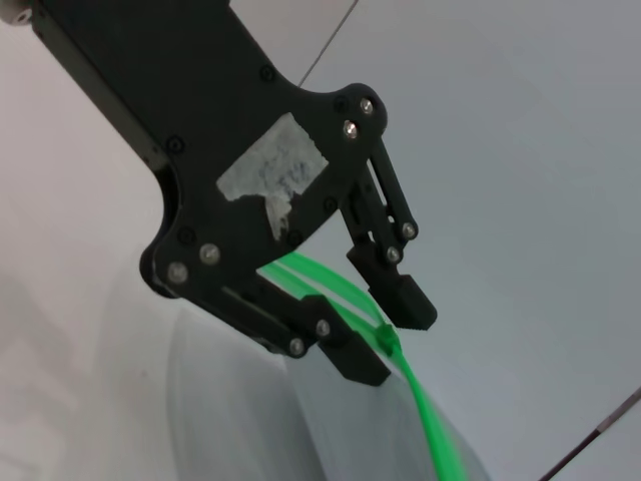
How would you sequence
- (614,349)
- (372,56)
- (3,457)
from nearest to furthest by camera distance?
(3,457)
(614,349)
(372,56)

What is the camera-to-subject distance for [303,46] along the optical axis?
2.160ft

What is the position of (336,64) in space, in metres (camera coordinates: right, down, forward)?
(0.009, -0.184, 0.630)

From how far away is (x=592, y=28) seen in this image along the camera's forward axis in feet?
1.522

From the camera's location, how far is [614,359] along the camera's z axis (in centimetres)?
42.1

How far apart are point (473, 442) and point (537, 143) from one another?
0.238 metres

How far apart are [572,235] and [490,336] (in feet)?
0.323

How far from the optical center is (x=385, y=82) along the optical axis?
0.586m

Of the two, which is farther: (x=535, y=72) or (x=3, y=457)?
(x=535, y=72)

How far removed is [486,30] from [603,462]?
351 millimetres

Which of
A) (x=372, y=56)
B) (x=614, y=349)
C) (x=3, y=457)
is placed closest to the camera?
(x=3, y=457)

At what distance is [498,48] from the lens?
51.4cm

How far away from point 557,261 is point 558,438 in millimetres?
127

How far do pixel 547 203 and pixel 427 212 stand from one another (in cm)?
10.3

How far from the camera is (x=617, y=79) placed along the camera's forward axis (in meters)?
0.448

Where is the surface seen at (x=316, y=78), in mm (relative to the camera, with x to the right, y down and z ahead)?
(-11, -173, 643)

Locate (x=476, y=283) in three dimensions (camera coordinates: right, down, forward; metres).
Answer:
(0.121, 0.033, 0.493)

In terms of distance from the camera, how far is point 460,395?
0.487m

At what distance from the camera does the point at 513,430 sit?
456 millimetres

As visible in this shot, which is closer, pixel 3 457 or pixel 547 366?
pixel 3 457

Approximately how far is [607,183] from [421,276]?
163mm

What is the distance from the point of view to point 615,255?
431mm

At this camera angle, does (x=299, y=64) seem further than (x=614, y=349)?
Yes
